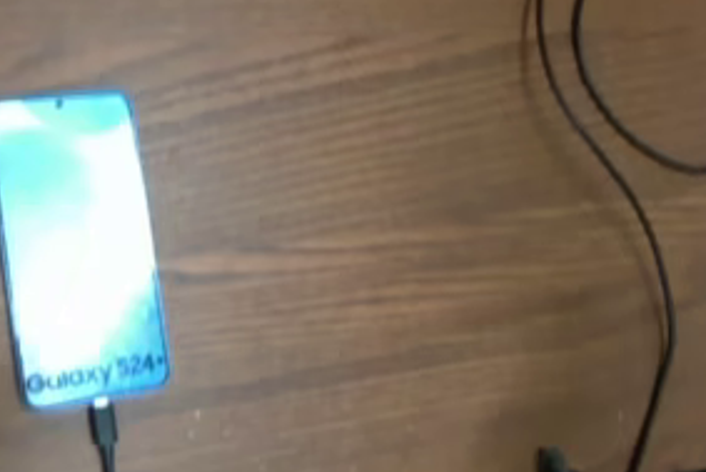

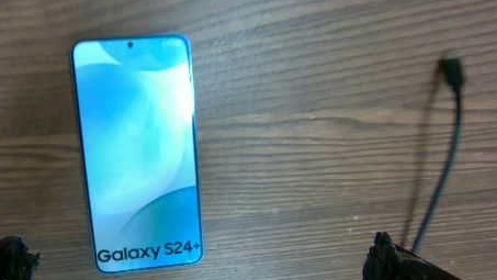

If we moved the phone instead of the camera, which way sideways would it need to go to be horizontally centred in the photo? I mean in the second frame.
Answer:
Right
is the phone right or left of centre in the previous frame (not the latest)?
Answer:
Left
